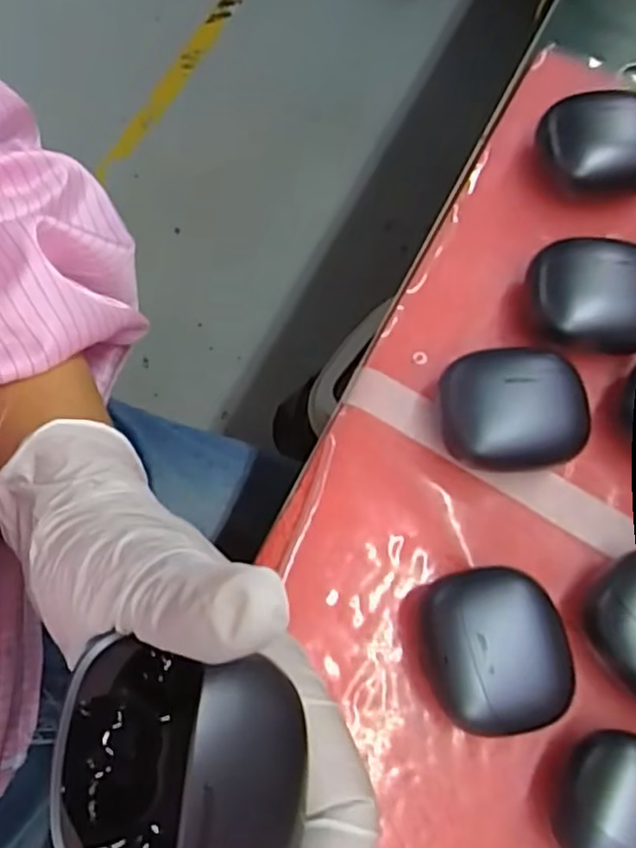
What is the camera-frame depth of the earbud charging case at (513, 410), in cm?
27.0
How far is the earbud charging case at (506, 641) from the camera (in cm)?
24.4
